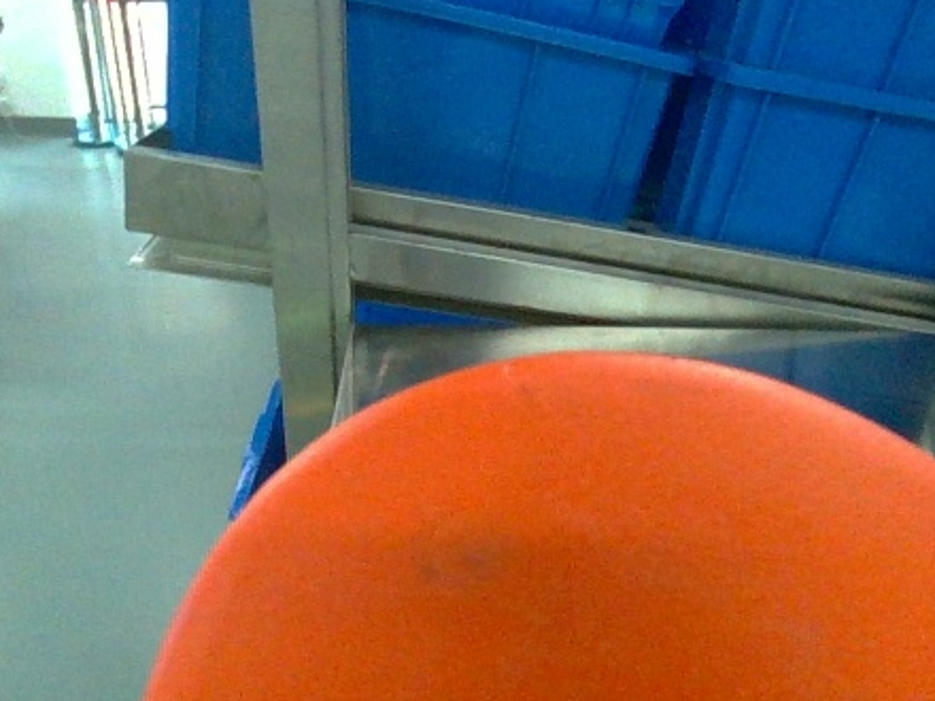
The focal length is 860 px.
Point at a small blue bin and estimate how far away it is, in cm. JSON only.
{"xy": [808, 168], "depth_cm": 76.6}
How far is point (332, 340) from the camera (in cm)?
74.2
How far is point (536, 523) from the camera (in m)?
0.069
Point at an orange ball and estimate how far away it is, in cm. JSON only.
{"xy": [591, 646], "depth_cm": 6.3}
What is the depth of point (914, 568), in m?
0.068
